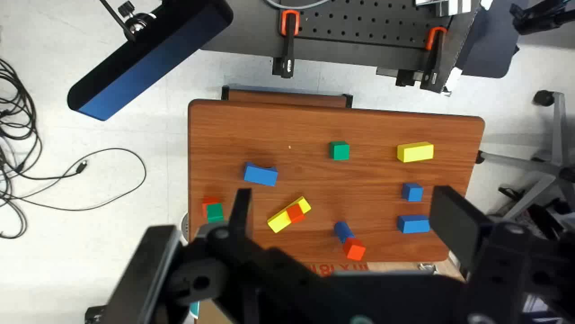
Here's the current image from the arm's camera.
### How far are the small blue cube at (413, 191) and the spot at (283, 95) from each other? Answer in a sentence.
Between the small blue cube at (413, 191) and the spot at (283, 95), the distance is 731 millimetres.

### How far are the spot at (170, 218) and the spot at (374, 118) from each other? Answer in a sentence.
Between the spot at (170, 218) and the spot at (374, 118), the distance is 1171 millimetres.

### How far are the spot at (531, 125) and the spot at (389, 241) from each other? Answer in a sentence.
Between the spot at (531, 125) and the spot at (389, 241), the distance is 1237 millimetres.

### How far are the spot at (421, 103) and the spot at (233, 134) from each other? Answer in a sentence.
Between the spot at (421, 103) and the spot at (233, 134), the distance is 1075 millimetres.

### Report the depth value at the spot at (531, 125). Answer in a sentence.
Measured from the camera, the spot at (531, 125) is 1528 millimetres away.

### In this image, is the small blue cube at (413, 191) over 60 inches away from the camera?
No.

